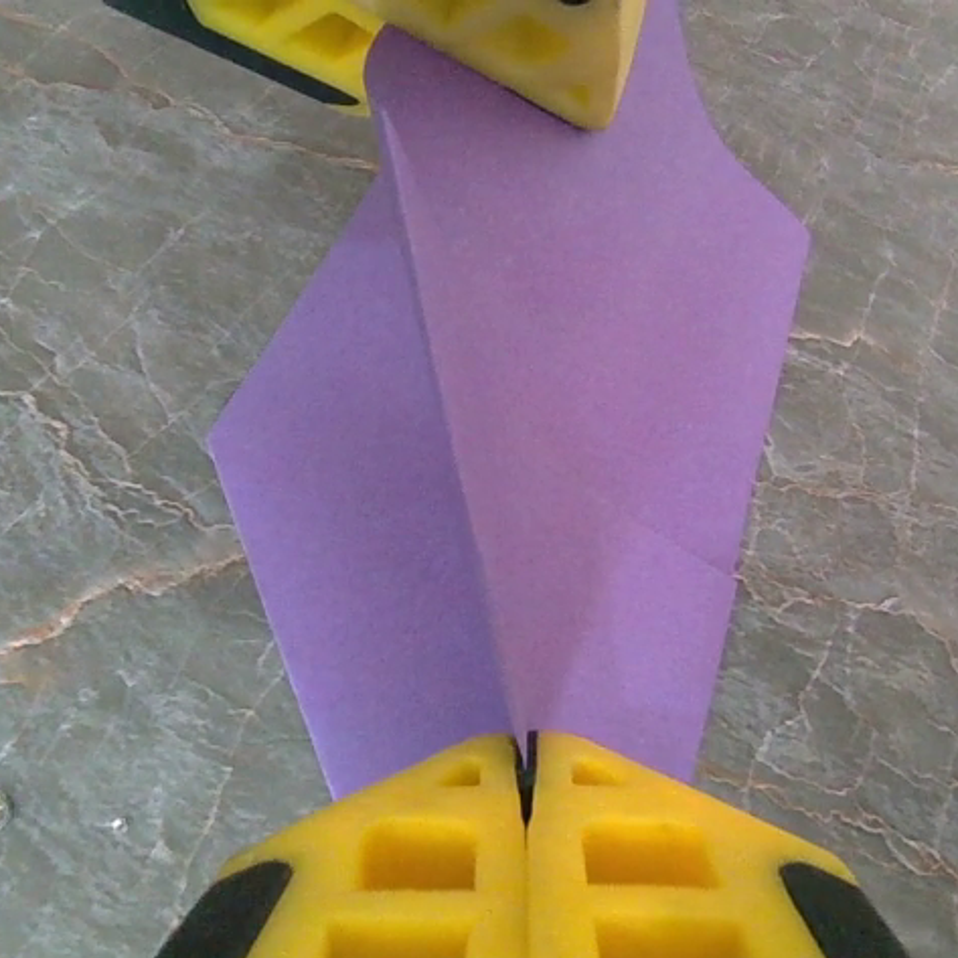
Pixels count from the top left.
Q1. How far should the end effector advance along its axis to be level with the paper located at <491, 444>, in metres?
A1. That'd be 0.053 metres.

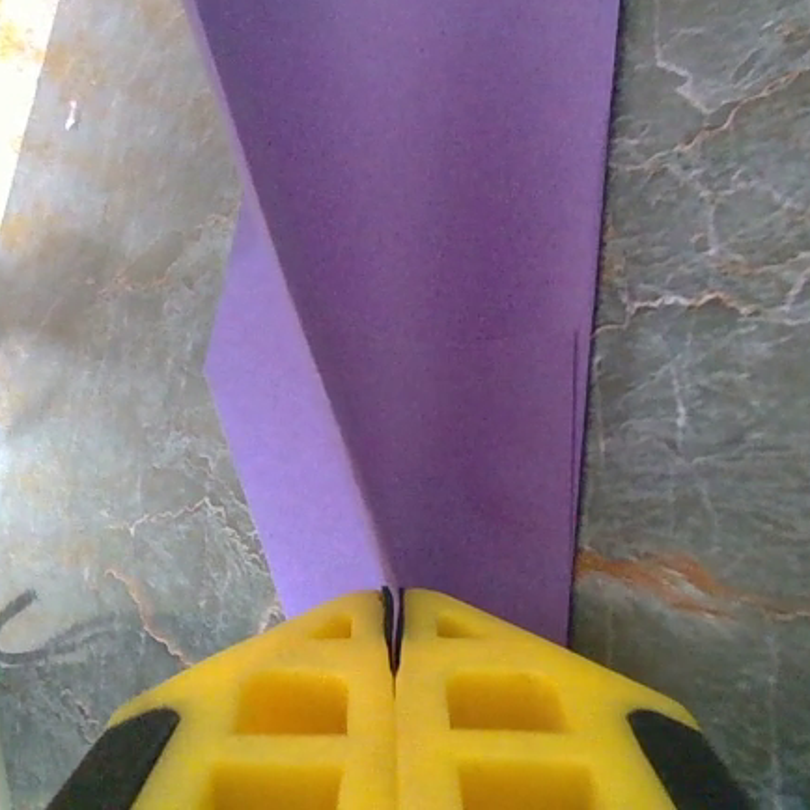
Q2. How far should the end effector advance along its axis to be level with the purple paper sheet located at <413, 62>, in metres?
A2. That'd be 0.067 metres.

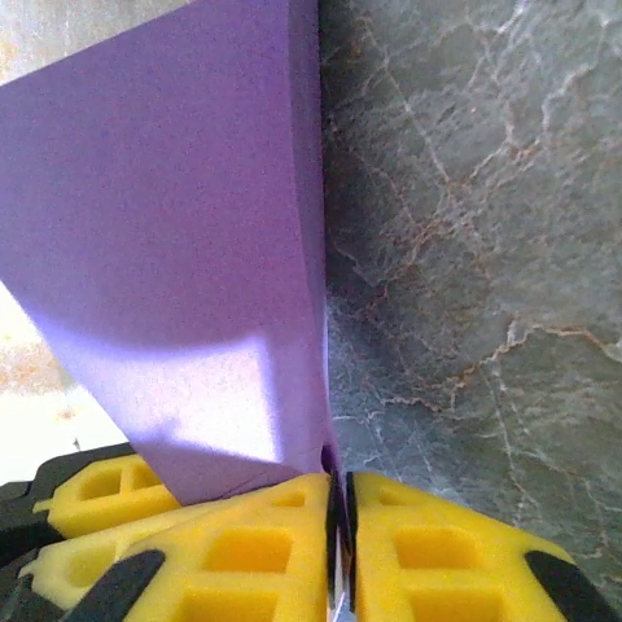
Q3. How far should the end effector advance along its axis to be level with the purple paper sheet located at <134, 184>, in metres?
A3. That'd be 0.013 metres.

